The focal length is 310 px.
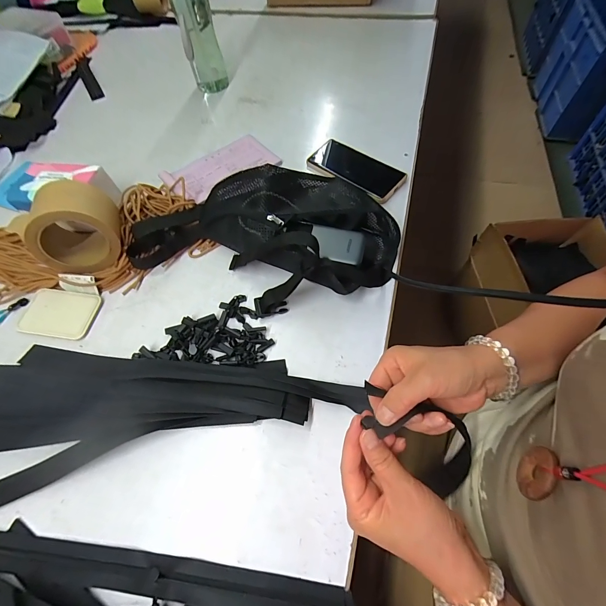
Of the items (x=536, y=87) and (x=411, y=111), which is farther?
(x=536, y=87)

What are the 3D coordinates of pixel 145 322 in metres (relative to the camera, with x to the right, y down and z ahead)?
(-0.216, 0.027, 0.425)

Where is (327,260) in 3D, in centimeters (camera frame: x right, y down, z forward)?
(3.2, -5.5, 40.0)

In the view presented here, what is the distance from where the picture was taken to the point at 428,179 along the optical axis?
1661mm

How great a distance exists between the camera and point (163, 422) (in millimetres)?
338

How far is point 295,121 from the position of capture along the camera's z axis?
615 millimetres

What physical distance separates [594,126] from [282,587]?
201.5cm

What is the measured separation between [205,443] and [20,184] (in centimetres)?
46.9

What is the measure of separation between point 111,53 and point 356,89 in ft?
2.345

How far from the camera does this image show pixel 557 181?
154.0 cm

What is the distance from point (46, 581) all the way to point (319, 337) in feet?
1.182

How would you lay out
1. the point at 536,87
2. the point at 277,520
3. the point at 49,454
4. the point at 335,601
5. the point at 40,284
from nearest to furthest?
the point at 335,601, the point at 277,520, the point at 49,454, the point at 40,284, the point at 536,87

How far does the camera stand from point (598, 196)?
1.323 metres

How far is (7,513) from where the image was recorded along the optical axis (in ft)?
1.068

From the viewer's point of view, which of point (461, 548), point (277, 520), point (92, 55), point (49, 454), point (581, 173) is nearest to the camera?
point (461, 548)

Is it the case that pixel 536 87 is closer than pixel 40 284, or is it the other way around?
pixel 40 284

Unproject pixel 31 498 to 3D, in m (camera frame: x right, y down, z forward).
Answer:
(-0.292, 0.209, 0.332)

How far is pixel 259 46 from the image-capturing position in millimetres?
910

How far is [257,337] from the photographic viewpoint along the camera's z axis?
1.300 feet

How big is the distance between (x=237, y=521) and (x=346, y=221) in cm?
38.6

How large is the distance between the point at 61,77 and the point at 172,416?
860 mm

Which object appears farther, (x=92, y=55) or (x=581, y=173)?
(x=581, y=173)

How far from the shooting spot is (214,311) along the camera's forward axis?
0.429 meters
